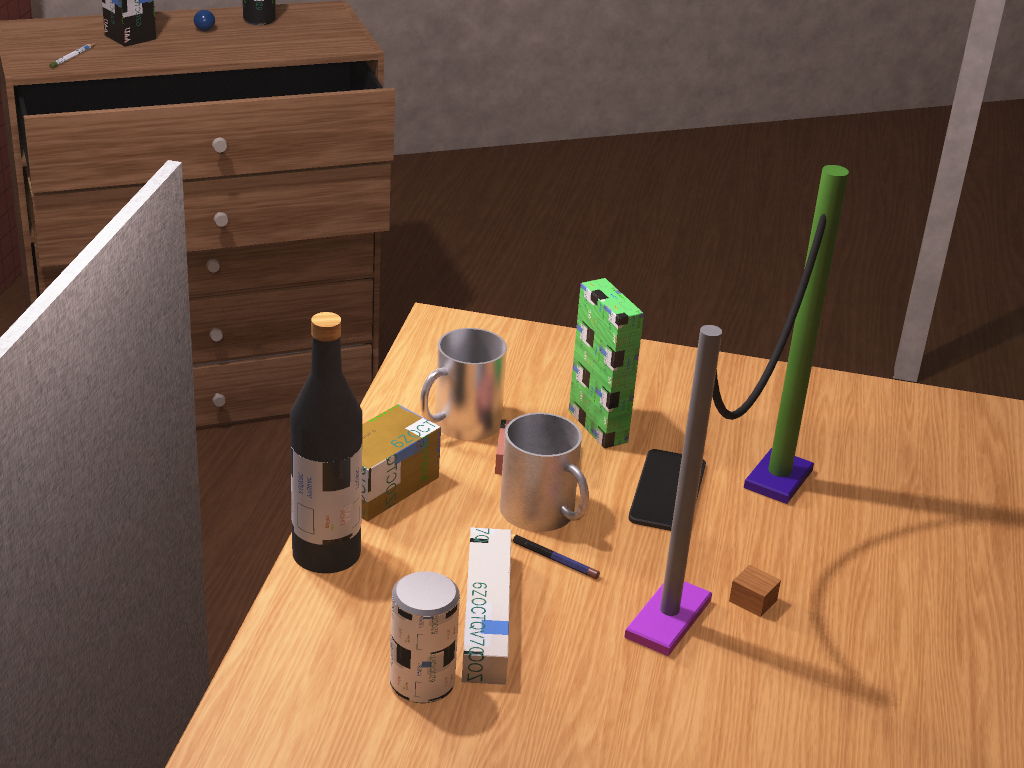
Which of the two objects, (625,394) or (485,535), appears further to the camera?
(625,394)

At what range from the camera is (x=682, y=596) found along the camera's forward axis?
1763 mm

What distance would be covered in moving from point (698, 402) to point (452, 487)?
0.437 metres

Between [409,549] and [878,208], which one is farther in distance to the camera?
[878,208]

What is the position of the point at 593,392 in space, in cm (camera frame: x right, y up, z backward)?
(10.1, -1.1, -200.9)

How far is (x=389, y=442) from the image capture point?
1870 millimetres

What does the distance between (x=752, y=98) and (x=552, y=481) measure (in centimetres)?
349.0

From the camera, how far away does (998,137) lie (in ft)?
16.957

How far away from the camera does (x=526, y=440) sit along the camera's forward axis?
1896 mm

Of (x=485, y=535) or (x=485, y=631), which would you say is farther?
(x=485, y=535)

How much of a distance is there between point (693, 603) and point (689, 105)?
3.476 metres

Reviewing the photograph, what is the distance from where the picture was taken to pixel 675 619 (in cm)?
173.0

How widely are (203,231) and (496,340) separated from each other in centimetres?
130.6

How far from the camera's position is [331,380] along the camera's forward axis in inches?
65.88

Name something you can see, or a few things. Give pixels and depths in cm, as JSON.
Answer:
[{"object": "pencil", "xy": [555, 556], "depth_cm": 181.8}, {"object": "mug", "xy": [542, 478], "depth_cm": 182.6}]

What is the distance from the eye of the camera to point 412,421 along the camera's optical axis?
1908 millimetres

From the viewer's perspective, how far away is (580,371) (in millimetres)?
2029

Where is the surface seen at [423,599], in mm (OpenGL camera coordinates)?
(-85, -208, -1569)
